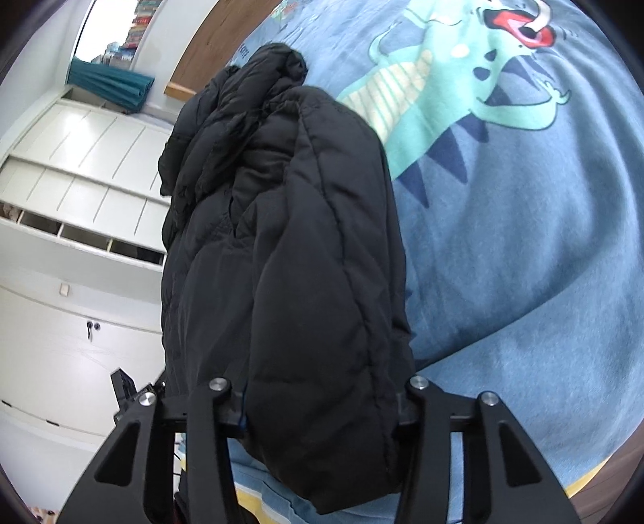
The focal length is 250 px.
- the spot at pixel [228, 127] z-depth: 18.9 cm
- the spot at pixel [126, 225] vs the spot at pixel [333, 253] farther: the spot at pixel [126, 225]
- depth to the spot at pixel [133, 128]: 126.5 cm
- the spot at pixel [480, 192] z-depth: 9.4 cm
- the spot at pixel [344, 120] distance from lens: 10.8 cm
